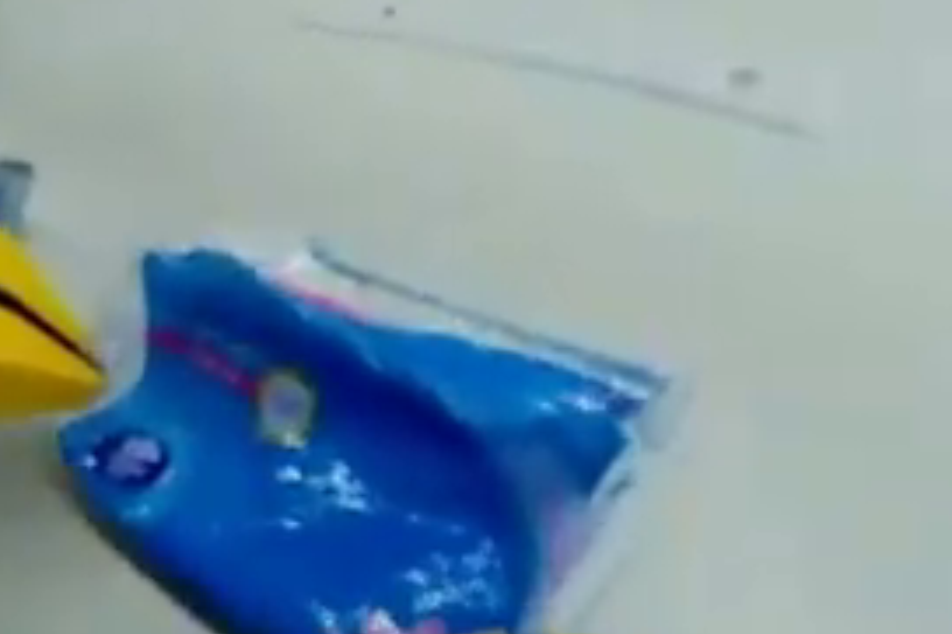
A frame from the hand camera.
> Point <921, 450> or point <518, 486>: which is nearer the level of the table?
point <921, 450>
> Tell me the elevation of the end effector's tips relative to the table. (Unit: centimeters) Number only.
2.2
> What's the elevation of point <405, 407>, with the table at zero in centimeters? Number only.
2.6
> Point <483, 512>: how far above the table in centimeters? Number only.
1.9
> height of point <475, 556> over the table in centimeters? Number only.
1.6
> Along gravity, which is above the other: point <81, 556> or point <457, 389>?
point <457, 389>
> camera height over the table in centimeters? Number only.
15.2
